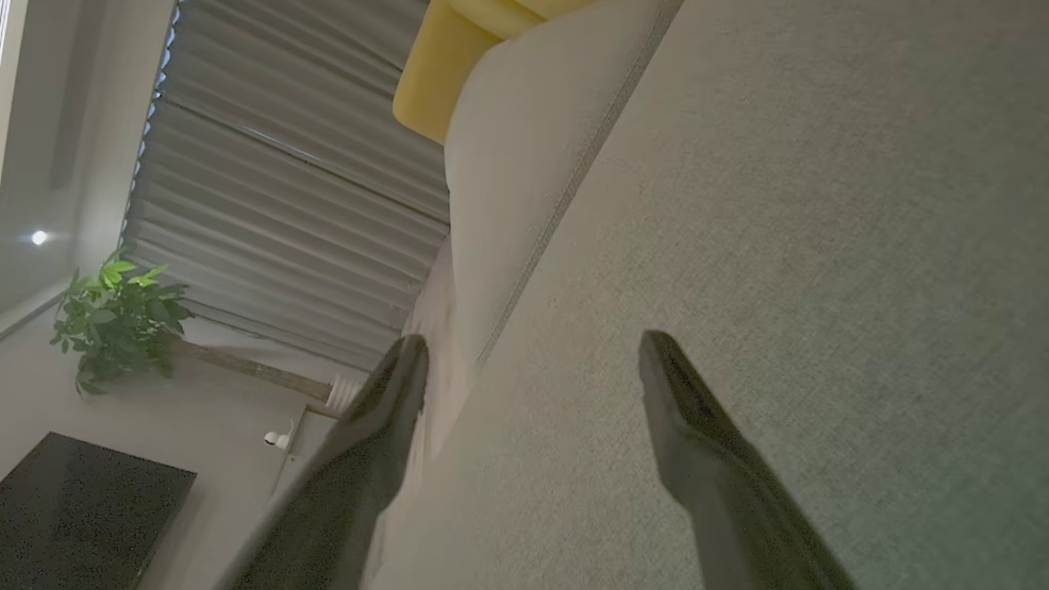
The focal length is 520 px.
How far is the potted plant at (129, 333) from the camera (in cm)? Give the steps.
Real span ≈ 66.0 cm
Endpoints: (94, 274), (152, 372)
Span in pixels = √((152 − 94)² + (372 − 274)²) = 114 px
Depth = focal length × real span ÷ span in pixels = 520 × 66.0 ÷ 114 = 301.1 cm
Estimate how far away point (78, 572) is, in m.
2.037
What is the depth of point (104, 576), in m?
2.075
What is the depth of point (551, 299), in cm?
37.1
